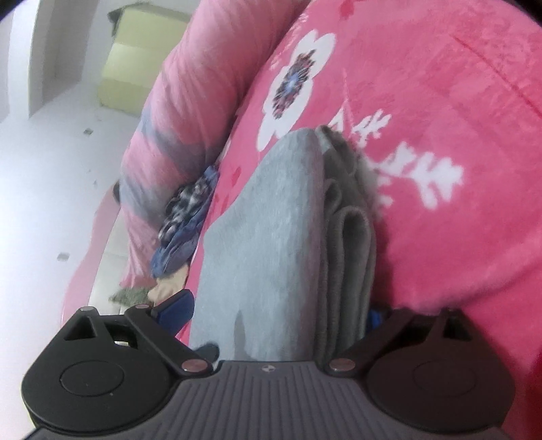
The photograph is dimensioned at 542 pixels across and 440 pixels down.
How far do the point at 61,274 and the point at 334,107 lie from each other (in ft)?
5.47

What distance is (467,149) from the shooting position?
0.10m

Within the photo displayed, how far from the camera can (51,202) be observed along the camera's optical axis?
132.6 cm

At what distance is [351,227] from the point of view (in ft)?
0.44

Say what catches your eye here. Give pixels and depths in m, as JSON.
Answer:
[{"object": "rolled pink quilt", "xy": [190, 112], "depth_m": 0.650}]

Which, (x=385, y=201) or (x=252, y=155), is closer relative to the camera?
(x=385, y=201)

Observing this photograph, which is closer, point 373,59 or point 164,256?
point 373,59

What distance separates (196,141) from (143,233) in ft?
1.47

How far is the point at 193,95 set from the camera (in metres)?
0.61

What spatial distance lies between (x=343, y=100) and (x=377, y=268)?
187 mm

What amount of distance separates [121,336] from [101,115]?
2.72 m

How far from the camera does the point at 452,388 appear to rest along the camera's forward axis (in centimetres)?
3.9

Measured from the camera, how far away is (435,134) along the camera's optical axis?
0.12 meters

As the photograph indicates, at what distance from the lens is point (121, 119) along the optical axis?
202.7cm

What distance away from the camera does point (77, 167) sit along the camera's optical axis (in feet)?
5.13

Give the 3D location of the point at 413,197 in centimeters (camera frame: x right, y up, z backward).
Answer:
(8.6, 2.1, -13.1)

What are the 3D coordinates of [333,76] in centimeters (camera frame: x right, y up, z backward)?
(8.4, 19.9, -27.1)

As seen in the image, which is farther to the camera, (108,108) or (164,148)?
(108,108)
